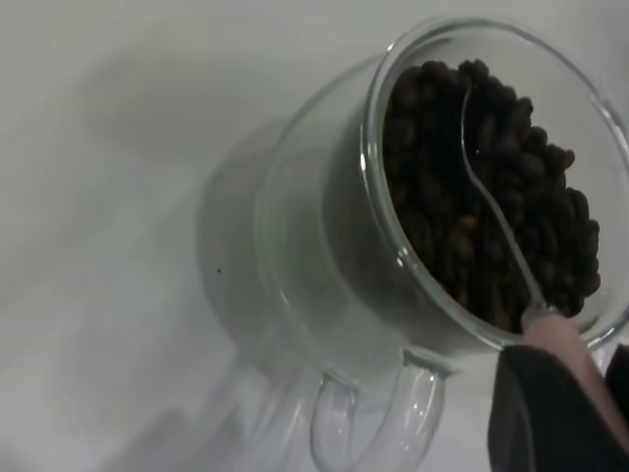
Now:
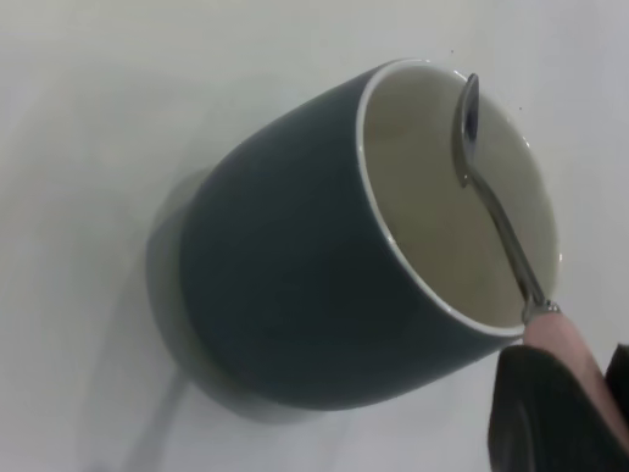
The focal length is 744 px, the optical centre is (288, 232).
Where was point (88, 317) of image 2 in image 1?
[623, 90]
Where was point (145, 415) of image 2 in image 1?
out of view
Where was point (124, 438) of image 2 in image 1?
out of view
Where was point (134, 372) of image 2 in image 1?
out of view
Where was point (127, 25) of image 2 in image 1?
out of view
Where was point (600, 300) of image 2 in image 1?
out of view
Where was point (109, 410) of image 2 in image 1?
out of view
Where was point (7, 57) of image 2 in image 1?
out of view
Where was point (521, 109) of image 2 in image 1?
out of view
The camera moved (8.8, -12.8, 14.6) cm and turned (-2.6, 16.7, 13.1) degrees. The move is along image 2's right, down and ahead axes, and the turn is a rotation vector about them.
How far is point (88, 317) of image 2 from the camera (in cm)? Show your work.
In image 1: (623, 90)
Lens distortion: small
With the camera's turn undone = (623, 90) rotated by (2.6, -16.7, -13.1) degrees = (350, 23)
Shift in y = 23 − 317 = -294 px
Pixels from centre = 23 − 232 = -209 px
Depth = (focal length × move down − pixels from centre × move ahead) ÷ shift = (744 × (-12.8) − (-209) × 14.6) ÷ (-294) = (-9523.2 − (-3051.4)) ÷ (-294) = -6471.8 ÷ (-294) = 22.0 cm
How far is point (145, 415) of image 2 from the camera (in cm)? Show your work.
In image 1: out of view, so can't triangulate
Depth by eye ≈ 22.3 cm
